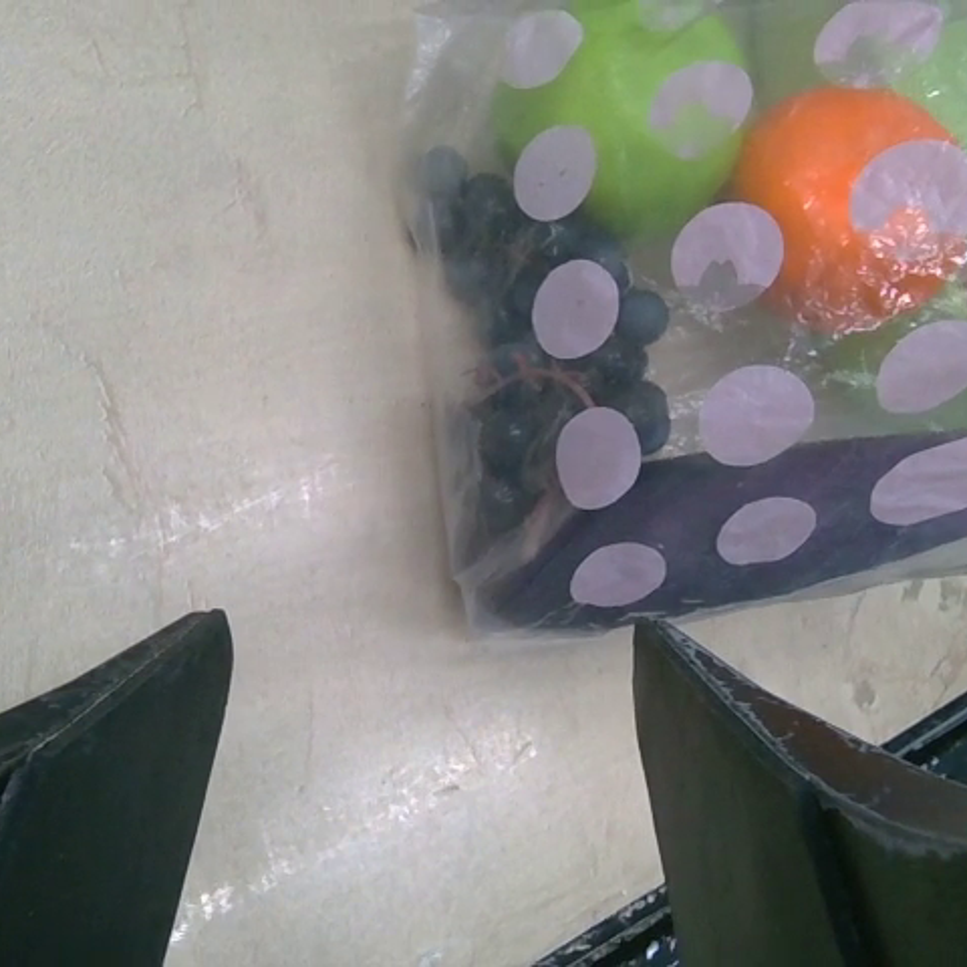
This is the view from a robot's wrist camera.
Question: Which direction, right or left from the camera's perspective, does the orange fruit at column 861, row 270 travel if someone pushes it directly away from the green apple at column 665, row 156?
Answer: right

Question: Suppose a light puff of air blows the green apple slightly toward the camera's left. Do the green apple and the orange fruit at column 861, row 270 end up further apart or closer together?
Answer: further apart

